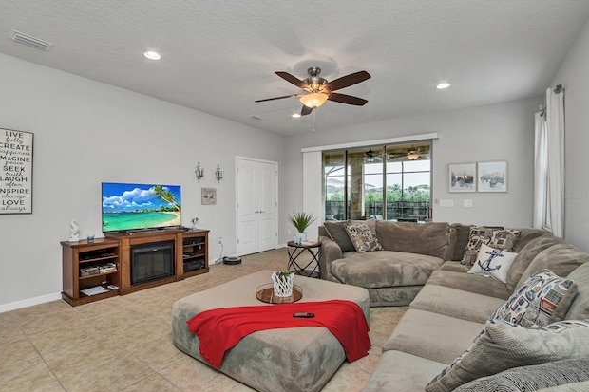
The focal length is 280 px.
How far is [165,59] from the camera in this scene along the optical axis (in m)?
3.20

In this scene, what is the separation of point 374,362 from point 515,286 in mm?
1318

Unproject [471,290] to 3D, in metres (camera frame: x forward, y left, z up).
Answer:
(2.49, -1.54, -0.83)

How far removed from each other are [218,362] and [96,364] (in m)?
1.02

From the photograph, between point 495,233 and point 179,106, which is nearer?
point 495,233

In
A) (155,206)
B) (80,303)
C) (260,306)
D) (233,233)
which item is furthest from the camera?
(233,233)

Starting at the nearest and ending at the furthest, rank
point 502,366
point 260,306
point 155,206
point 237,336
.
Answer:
1. point 502,366
2. point 237,336
3. point 260,306
4. point 155,206

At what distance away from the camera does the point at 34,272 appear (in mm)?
3304

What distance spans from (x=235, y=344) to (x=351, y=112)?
4.51m

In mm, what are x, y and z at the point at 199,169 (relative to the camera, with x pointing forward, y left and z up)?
(5147, 1725, 486)

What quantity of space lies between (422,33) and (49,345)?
14.3 feet

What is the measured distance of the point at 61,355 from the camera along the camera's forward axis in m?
2.25

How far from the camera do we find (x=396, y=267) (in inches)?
131

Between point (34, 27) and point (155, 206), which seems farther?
point (155, 206)

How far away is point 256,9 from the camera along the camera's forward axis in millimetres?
2362

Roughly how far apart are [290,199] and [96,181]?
423 cm

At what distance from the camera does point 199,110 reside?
5160 millimetres

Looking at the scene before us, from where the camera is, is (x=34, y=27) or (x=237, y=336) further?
(x=34, y=27)

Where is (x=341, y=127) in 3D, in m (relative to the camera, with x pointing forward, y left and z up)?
(6.41, -1.06, 1.55)

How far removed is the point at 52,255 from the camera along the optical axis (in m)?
3.44

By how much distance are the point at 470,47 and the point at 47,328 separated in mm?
5075

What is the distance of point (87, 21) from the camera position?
98.6 inches

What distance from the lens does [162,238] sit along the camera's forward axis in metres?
4.08
